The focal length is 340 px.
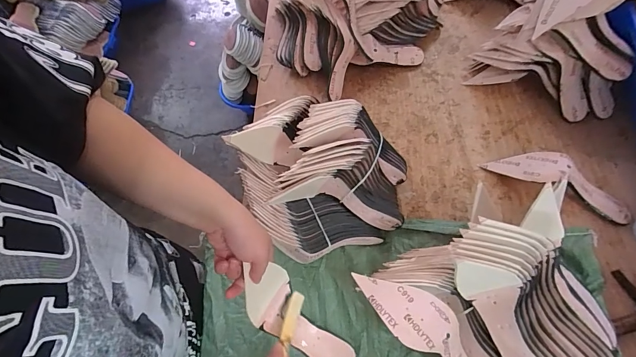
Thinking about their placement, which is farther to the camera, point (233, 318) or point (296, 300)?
point (233, 318)

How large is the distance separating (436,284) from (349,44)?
511 mm

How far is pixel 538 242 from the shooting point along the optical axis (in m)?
0.455

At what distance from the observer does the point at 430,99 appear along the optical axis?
0.768m

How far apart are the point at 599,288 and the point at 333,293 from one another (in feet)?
1.393

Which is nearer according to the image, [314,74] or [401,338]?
[401,338]

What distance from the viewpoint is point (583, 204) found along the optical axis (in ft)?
2.059

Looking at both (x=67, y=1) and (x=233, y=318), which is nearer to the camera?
(x=233, y=318)

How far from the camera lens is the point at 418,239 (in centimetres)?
61.1

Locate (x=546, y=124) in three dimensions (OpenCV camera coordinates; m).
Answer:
(0.475, -0.112, 0.710)

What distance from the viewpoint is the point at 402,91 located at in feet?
2.595

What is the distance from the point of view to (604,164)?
65.9 centimetres

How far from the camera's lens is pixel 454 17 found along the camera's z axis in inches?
34.62

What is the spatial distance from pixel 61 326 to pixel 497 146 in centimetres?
74.2

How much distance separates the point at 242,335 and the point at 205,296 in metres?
0.096

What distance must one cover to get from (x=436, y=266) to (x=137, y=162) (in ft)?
1.447

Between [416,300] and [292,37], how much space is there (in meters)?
0.653

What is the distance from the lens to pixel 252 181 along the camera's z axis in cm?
64.5

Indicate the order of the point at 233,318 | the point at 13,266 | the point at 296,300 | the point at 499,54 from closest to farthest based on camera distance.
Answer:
the point at 13,266 → the point at 296,300 → the point at 233,318 → the point at 499,54

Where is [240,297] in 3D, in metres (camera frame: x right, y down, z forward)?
(-0.131, 0.202, 0.581)

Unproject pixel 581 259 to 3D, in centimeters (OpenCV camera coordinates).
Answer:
(42.9, 13.1, 55.5)

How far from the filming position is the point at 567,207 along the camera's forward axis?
630mm

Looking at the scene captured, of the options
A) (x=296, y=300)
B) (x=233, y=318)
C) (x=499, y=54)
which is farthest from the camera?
(x=499, y=54)
